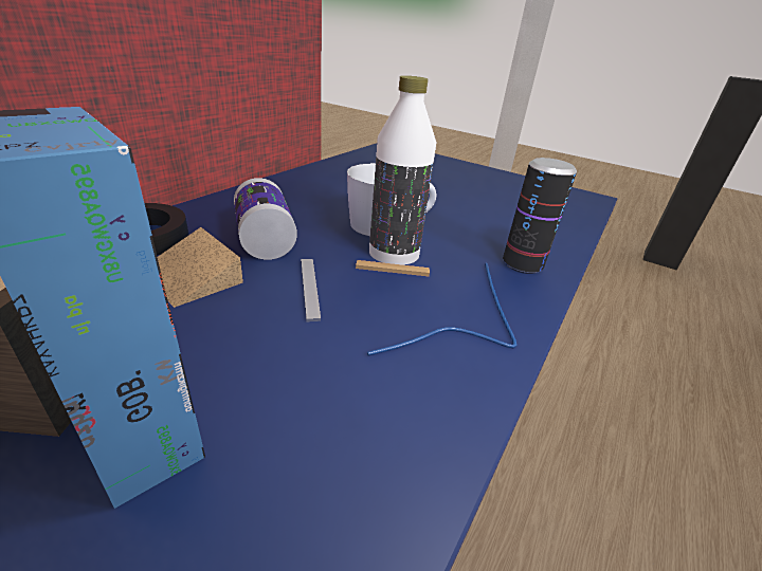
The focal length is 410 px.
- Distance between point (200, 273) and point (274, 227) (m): 0.098 m
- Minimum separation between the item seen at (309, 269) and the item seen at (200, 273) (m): 0.065 m
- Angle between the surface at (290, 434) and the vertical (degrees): 90 degrees
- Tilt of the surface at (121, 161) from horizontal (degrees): 90 degrees
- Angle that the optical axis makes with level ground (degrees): 33 degrees
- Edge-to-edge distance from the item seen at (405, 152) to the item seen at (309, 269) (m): 0.075 m
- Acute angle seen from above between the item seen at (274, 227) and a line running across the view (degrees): 70 degrees
